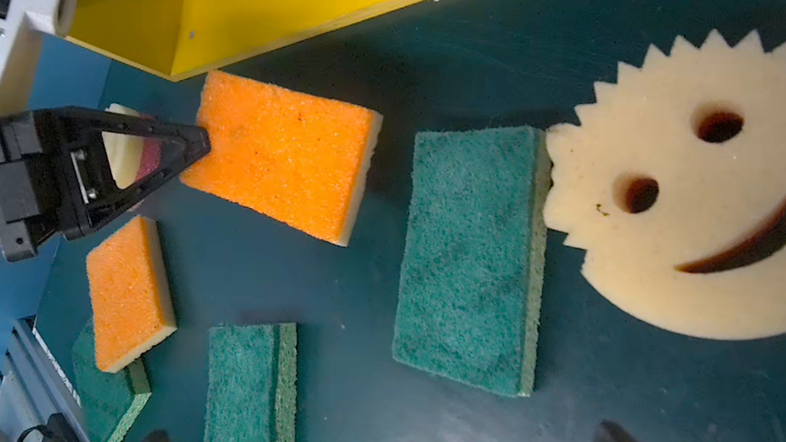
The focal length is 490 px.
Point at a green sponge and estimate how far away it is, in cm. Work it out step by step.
Location: (481, 174)
Edges: (404, 251), (543, 263)
Apparent span = √((543 - 404)² + (263 - 251)²) = 140 px
Real span ≈ 7.0 cm
Distance from the camera = focal length × real span / apparent span = 490 × 7.0 / 140 = 24.5 cm
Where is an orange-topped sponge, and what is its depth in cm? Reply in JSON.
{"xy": [292, 144], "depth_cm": 26.1}
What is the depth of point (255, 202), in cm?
27.1
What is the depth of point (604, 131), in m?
0.193
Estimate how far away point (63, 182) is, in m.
0.250
